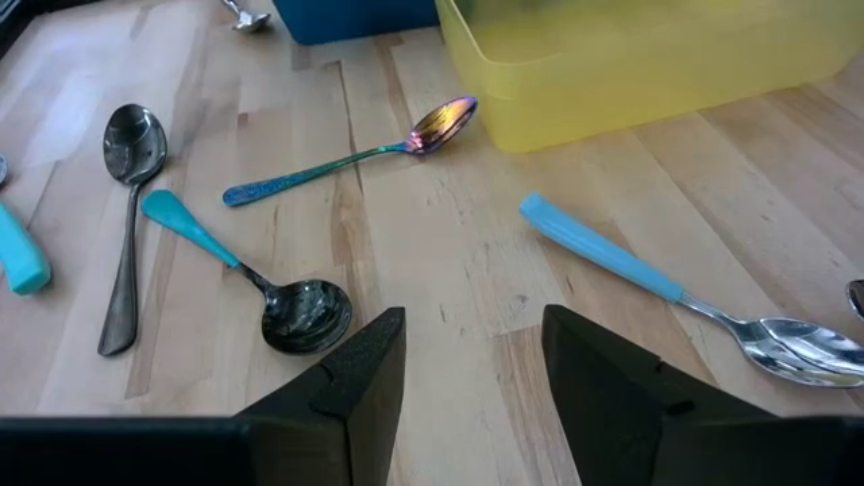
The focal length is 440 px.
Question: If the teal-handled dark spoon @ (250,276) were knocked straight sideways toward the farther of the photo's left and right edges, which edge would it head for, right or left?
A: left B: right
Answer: B

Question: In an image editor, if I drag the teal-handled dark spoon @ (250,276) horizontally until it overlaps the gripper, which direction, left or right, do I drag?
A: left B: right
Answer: B

